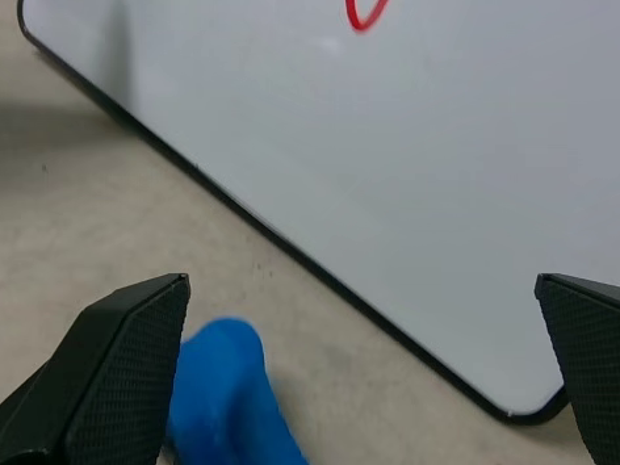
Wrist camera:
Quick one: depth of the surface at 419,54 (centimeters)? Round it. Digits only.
16
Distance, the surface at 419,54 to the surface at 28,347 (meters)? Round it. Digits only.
0.14
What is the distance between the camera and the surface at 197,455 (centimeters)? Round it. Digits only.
12
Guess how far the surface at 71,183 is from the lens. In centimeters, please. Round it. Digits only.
21
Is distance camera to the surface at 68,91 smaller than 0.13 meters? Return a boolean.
False
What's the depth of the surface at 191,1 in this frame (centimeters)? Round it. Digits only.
20
